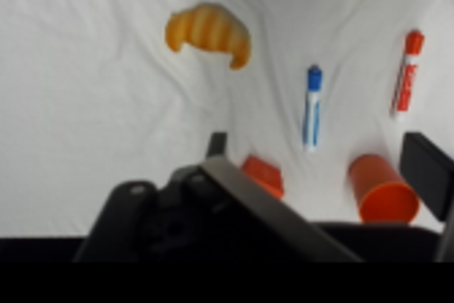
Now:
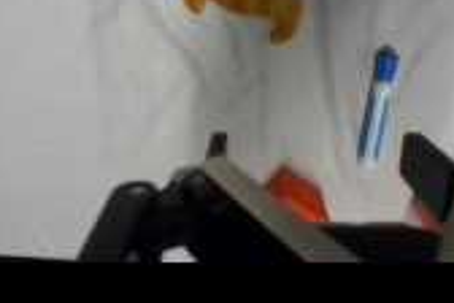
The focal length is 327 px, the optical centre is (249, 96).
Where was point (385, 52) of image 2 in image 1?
[312, 70]
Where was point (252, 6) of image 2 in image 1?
[215, 45]
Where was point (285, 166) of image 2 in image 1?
[252, 154]
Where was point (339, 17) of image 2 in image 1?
[278, 48]
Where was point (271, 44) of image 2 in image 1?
[232, 70]
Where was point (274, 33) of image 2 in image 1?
[233, 63]
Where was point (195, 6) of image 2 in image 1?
[176, 48]
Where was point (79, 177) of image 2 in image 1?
[100, 174]
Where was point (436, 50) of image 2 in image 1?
[349, 65]
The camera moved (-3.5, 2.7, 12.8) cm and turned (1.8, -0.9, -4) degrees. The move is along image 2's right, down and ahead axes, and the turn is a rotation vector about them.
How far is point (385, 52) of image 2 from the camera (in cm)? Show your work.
Same point in image 1: (312, 70)
Lens distortion: small
Corrected for the turn = (312, 70) rotated by (-1.8, 0.9, 4) degrees = (319, 85)
Shift in x = 319 − 385 = -66 px
Pixels from centre = 319 − 249 = 70 px
Depth = (focal length × move right − pixels from centre × move ahead) ÷ shift = (327 × (-3.5) − 70 × 12.8) ÷ (-66) = (-1144.5 − 896) ÷ (-66) = -2040.5 ÷ (-66) = 30.9 cm
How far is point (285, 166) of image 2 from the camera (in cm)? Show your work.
Same point in image 1: (252, 154)
Lens distortion: small
Corrected for the turn = (252, 154) rotated by (-1.8, 0.9, 4) degrees = (253, 165)
Shift in x = 253 − 285 = -32 px
Pixels from centre = 253 − 249 = 4 px
Depth = (focal length × move right − pixels from centre × move ahead) ÷ shift = (327 × (-3.5) − 4 × 12.8) ÷ (-32) = (-1144.5 − 51.2) ÷ (-32) = -1195.7 ÷ (-32) = 37.4 cm
